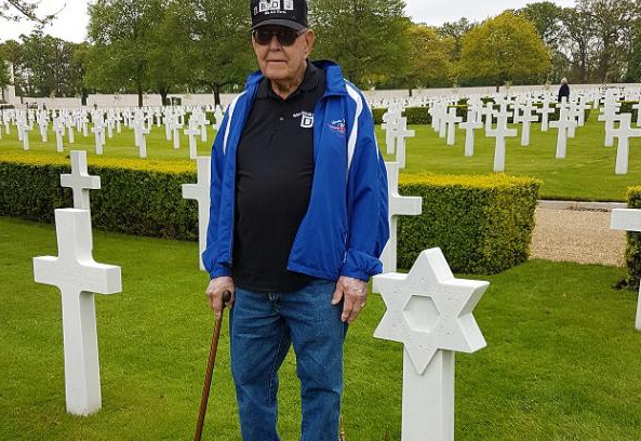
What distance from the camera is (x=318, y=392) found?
2610 mm

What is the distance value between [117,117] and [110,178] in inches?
893

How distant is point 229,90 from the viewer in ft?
190

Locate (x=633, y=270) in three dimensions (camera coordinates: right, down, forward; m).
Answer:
(2.53, 0.41, 5.64)

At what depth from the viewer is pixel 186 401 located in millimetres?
3727

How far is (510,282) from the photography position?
613 centimetres

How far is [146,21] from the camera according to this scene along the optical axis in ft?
152

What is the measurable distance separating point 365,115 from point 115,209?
266 inches

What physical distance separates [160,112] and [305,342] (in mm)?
36783

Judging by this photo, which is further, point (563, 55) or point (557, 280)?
point (563, 55)

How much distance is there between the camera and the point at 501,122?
45.4ft

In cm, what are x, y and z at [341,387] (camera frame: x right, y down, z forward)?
(8, 65, 265)

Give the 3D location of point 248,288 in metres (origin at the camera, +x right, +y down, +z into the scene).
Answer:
(-0.27, 0.26, 2.58)

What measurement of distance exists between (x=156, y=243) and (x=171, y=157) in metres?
10.5

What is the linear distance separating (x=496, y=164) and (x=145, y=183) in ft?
25.0

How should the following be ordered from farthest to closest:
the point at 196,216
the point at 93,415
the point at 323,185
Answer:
the point at 196,216 > the point at 93,415 > the point at 323,185

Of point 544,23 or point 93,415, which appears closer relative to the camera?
point 93,415

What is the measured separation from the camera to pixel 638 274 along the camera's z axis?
5.63 meters

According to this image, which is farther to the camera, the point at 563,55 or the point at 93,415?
the point at 563,55

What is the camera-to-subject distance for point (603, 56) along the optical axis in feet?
202

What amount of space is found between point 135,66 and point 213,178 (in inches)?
1793

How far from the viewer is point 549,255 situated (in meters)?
7.17

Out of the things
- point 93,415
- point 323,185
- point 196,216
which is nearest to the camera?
point 323,185
